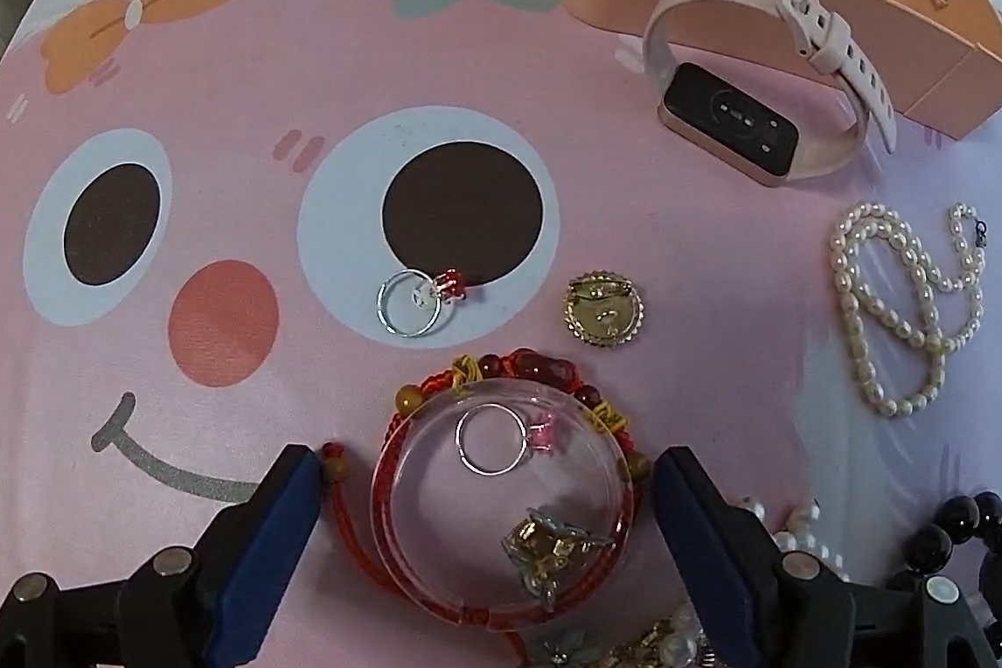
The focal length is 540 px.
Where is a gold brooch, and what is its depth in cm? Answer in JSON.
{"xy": [607, 310], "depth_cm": 12.7}
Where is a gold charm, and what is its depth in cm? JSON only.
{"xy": [550, 551], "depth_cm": 10.8}
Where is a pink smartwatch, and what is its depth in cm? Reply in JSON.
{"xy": [755, 74], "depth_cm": 15.0}
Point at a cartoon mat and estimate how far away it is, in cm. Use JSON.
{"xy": [222, 162], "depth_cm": 14.2}
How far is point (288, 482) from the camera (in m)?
0.10
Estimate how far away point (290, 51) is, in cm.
15.2
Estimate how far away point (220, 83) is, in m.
0.15
